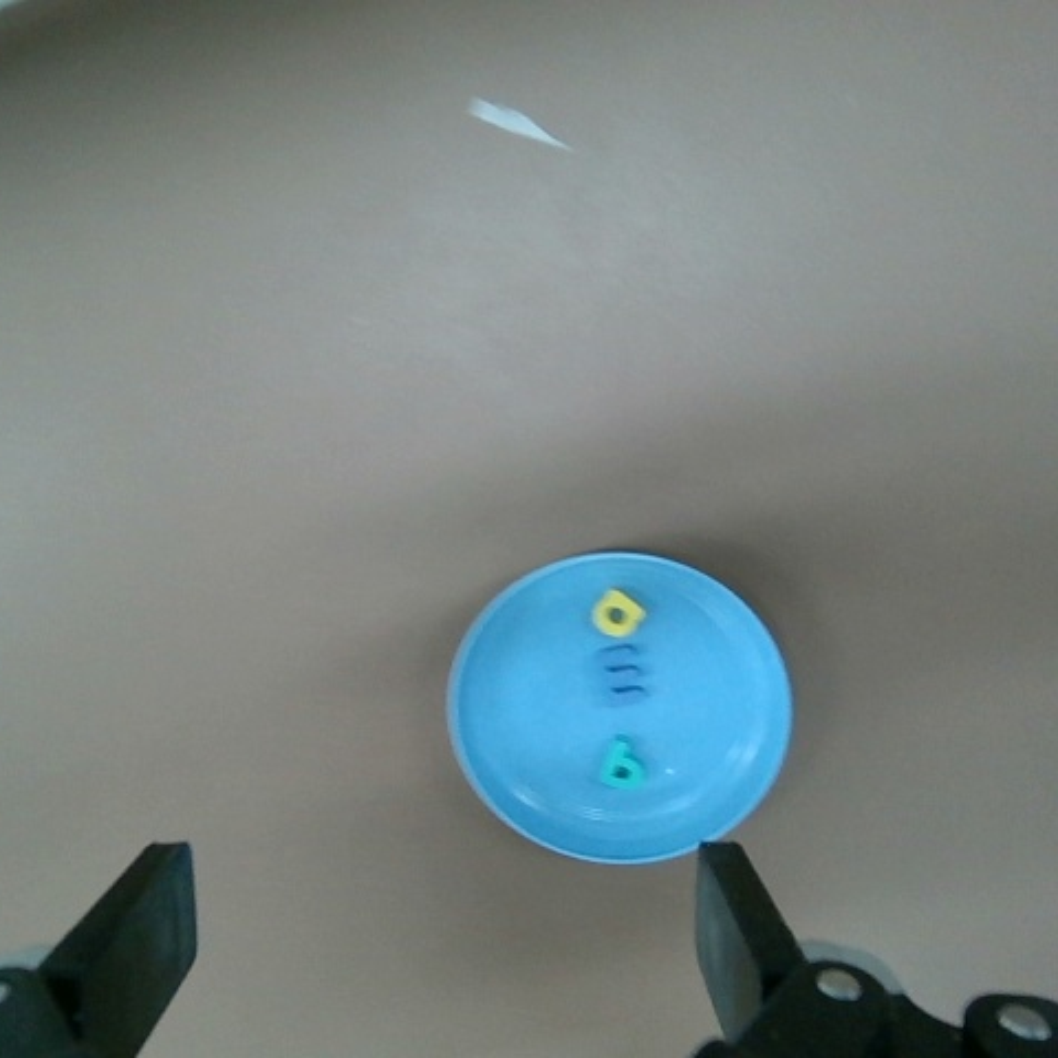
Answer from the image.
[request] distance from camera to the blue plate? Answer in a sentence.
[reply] It's about 51.3 cm away.
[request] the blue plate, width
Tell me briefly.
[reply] Close to 19.7 cm.
